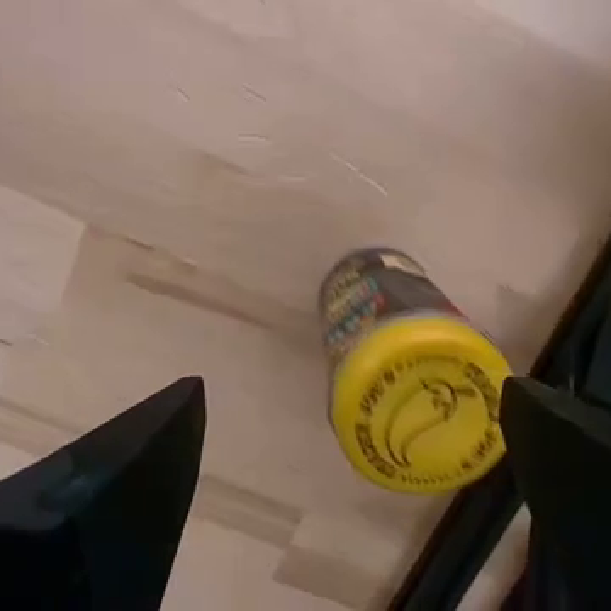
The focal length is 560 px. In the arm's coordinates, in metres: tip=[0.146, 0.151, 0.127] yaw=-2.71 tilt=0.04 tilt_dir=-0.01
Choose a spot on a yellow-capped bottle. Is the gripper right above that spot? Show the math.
Yellow-capped bottle: at (414, 399)
Going straight down, the gripper lands at: (344, 235)
Error right in the image ≈ 0.017 m
Error up in the image ≈ -0.022 m
Image right, in the arm's axes = (cos(yaw), sin(yaw)) = (cos(-2.71), sin(-2.71)) = (-0.908, -0.418)
Image up, in the arm's axes = (-sin(yaw), cos(yaw)) = (0.418, -0.908)
Move = error right * image right + error up * image up = 0.017 * (-0.908, -0.418) + (-0.022) * (0.418, -0.908) = (-0.025, 0.013) m
Target = tip + move = (0.146, 0.151) + (-0.025, 0.013) = (0.121, 0.164) m
Length of the move = sqrt((-0.025)^2 + 0.013^2) = 0.028 m
Lined up (within 0.02 m)? 0.028 >= 0.02, so no
